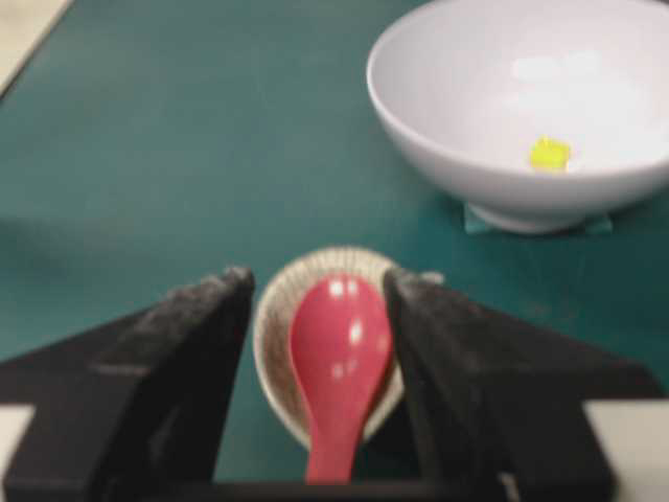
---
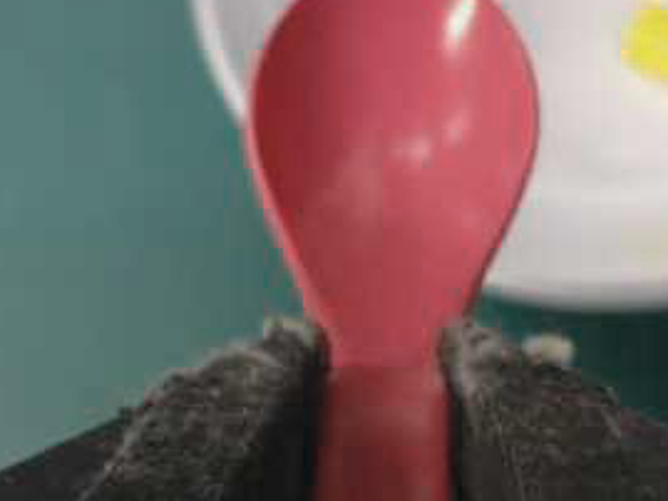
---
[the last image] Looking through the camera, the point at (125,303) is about 13.5 inches away.
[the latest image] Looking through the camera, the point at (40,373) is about 13.4 inches away.
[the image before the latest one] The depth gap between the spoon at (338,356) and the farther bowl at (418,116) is 3.3 inches.
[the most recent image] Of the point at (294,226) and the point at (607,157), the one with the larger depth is the point at (607,157).
